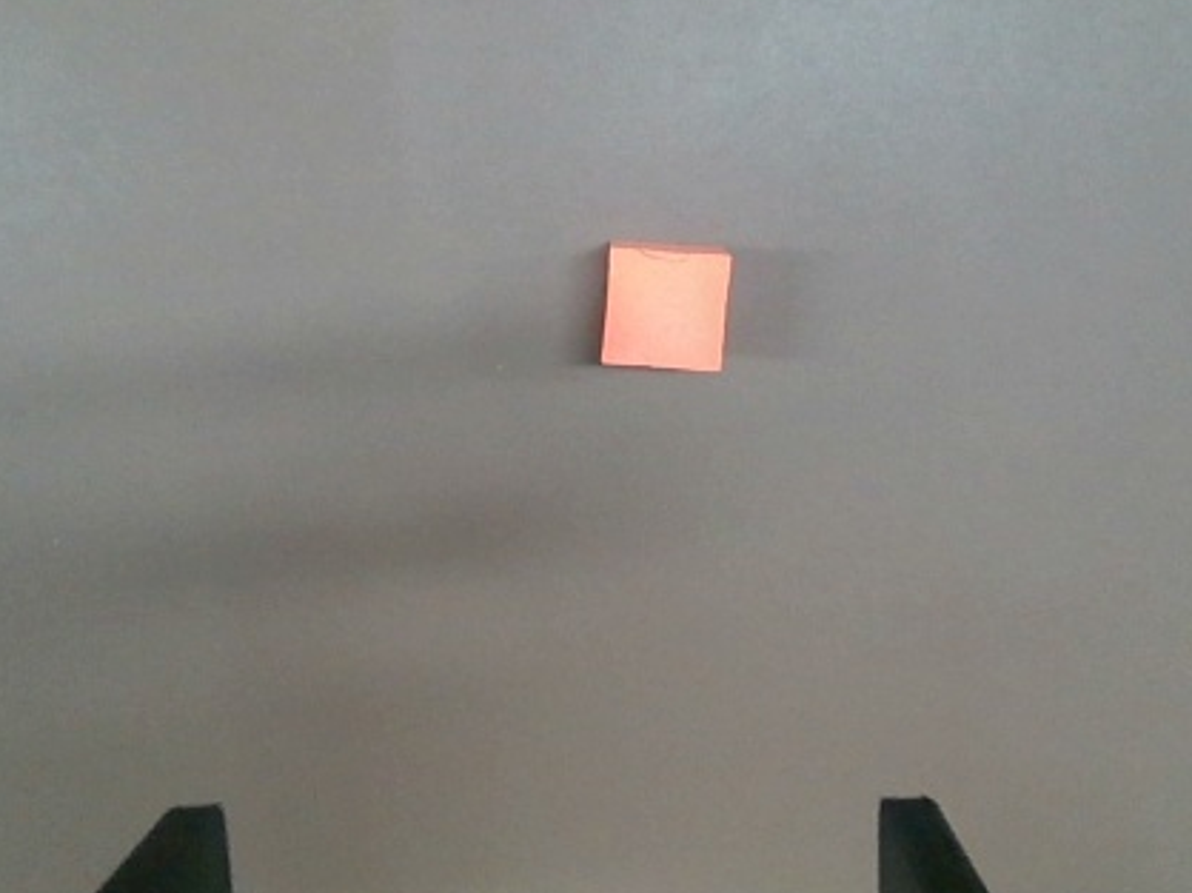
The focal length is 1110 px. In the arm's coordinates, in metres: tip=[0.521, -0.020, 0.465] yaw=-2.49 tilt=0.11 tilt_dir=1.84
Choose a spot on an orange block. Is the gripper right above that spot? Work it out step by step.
Orange block: pixel (668, 289)
Spot straight below the gripper: (631, 356)
Offset right in the image ≈ 0.019 m
Offset up in the image ≈ 0.035 m
Image right, in the arm's axes = (cos(yaw), sin(yaw)) = (cos(-2.49), sin(-2.49)) = (-0.795, -0.606)
Image up, in the arm's axes = (-sin(yaw), cos(yaw)) = (0.606, -0.795)
Move = offset right × image right + offset up × image up = 0.019 × (-0.795, -0.606) + 0.035 × (0.606, -0.795) = (0.006, -0.039) m
Target = tip + move = (0.521, -0.020) + (0.006, -0.039) = (0.527, -0.059) m
Distance to move = √(0.006² + (-0.039)²) = 0.039 m
Lined up (within 0.02 m)? 0.039 ≥ 0.02, so no
